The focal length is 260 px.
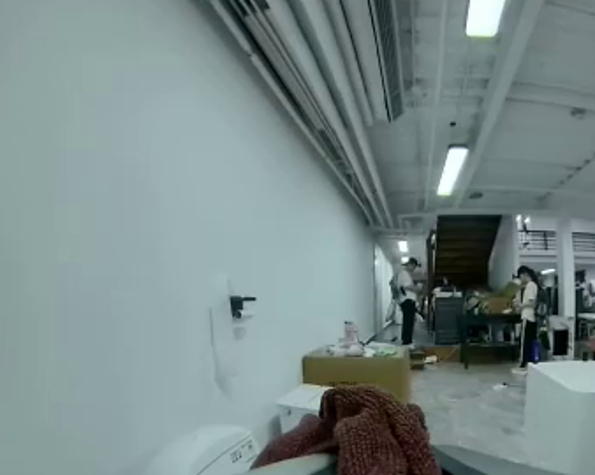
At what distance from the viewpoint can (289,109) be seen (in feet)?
6.655

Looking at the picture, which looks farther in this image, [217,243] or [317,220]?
[317,220]

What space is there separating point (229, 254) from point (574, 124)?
3.301 metres

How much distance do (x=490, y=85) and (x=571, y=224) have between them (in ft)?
10.467

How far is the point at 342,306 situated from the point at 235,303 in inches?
80.27

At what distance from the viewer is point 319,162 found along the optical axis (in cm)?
277.2

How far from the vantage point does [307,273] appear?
227.0 centimetres

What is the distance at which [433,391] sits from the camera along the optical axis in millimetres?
2364

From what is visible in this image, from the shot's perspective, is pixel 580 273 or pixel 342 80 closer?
pixel 342 80

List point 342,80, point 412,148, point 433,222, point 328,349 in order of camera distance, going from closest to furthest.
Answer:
point 342,80
point 328,349
point 412,148
point 433,222

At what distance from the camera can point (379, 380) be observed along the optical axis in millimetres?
1688

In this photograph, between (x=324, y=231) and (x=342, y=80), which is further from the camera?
(x=324, y=231)

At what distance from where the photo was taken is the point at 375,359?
1747 millimetres

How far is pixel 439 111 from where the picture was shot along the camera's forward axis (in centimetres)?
231.6

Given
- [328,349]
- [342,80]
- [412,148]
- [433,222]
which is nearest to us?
[342,80]

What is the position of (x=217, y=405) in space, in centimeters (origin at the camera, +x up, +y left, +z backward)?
(-75.6, 43.1, -114.1)

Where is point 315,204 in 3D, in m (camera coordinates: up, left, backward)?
(0.305, -0.165, -2.588)

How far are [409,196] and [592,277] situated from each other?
3611mm

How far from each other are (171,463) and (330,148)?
8.956 feet

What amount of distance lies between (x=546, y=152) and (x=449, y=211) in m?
1.918

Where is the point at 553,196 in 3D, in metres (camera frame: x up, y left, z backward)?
(0.993, -3.956, -3.109)

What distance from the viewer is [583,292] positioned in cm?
259.8

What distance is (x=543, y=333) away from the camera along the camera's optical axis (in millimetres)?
2510
